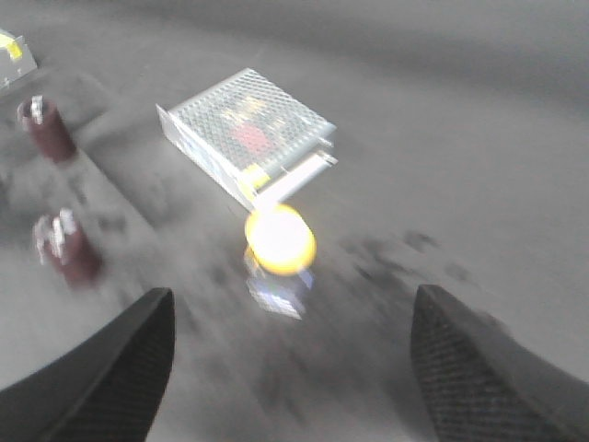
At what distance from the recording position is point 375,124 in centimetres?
45.3

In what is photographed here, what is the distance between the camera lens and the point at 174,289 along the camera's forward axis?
34.1 centimetres

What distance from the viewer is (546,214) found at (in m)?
0.395

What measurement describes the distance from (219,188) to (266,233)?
127mm

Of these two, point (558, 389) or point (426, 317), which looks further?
point (426, 317)

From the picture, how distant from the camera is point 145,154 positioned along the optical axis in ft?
1.375

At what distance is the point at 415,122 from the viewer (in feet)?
1.499

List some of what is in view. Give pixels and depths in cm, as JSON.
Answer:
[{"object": "yellow-capped push-button", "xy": [281, 242], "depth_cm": 28.1}]

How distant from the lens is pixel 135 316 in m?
0.099

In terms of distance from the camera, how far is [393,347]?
321 mm

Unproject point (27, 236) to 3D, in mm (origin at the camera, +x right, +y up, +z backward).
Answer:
(-210, -24, -364)

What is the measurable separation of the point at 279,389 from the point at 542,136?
1.145ft

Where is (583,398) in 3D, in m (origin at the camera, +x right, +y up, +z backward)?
(0.044, -0.030, -0.071)

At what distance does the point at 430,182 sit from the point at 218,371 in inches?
9.48

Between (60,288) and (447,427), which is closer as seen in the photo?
(447,427)

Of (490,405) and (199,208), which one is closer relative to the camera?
(490,405)

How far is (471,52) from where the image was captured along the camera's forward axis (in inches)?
20.81

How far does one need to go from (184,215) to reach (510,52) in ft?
1.367
